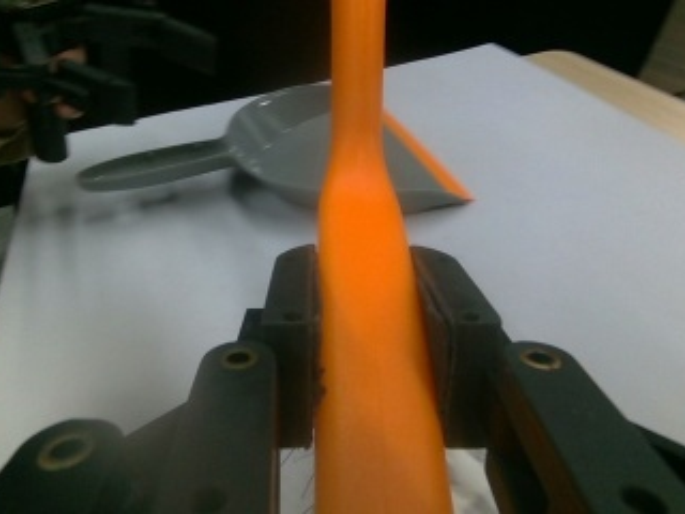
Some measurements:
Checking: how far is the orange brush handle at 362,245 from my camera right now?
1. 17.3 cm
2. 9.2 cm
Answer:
2. 9.2 cm
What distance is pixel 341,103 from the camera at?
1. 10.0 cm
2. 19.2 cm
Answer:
1. 10.0 cm
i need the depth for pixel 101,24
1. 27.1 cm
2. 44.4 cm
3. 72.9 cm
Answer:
1. 27.1 cm
